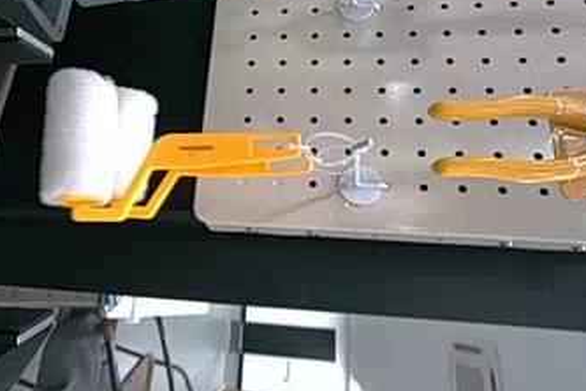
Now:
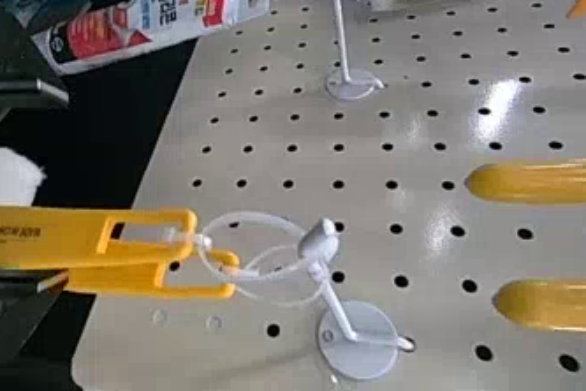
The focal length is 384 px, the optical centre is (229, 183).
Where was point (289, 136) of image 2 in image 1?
[312, 52]
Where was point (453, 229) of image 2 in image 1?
[416, 120]
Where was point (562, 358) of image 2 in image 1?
[459, 186]
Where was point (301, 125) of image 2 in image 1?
[320, 43]
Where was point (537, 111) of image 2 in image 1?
[481, 34]
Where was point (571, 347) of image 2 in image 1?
[465, 181]
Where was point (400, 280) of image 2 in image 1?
[384, 152]
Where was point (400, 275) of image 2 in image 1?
[384, 149]
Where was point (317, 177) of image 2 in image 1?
[333, 85]
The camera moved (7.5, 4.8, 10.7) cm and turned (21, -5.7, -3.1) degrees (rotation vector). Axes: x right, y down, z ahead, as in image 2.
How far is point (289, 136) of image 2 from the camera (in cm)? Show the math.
Same point in image 1: (312, 52)
Lens distortion: small
With the camera's turn undone = (312, 52) rotated by (-21, 5.7, 3.1) degrees = (351, 202)
Parallax in y = 202 - 136 = 66 px
Pixels from centre = 202 - 183 = 19 px
Depth = (focal length * move down - pixels from centre * move ahead) / parallax = (384 * 4.8 - 19 * 10.7) / 66 = (1843.2 - 203.3) / 66 = 1639.9 / 66 = 24.8 cm
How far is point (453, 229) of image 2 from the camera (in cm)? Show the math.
Same point in image 1: (416, 120)
Lens distortion: small
With the camera's turn undone = (416, 120) rotated by (-21, 5.7, 3.1) degrees = (468, 275)
Parallax in y = 275 - 229 = 46 px
Pixels from centre = 275 - 183 = 92 px
Depth = (focal length * move down - pixels from centre * move ahead) / parallax = (384 * 4.8 - 92 * 10.7) / 46 = (1843.2 - 984.4) / 46 = 858.8 / 46 = 18.7 cm
